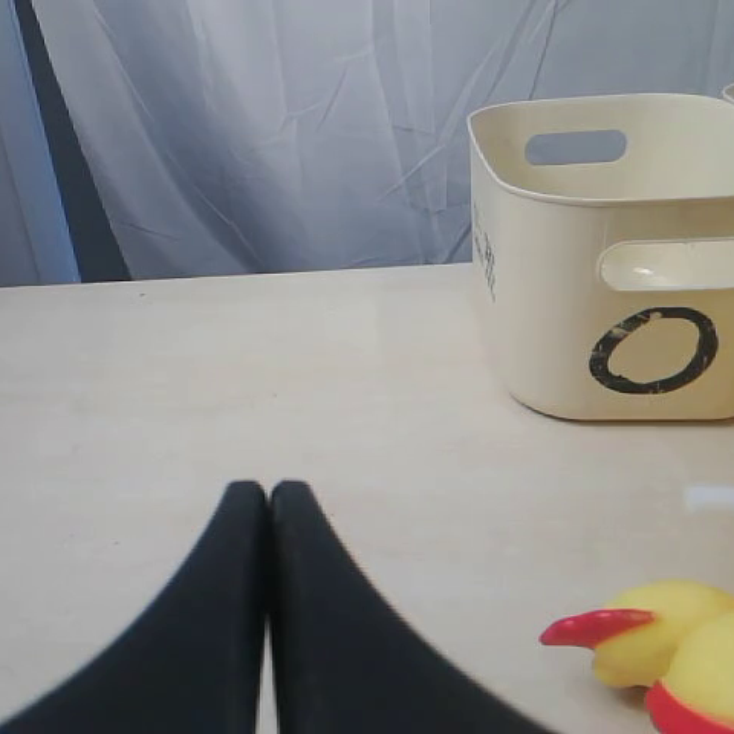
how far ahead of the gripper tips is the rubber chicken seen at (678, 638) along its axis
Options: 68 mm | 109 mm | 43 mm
109 mm
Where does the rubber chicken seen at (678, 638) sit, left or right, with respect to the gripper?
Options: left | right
right
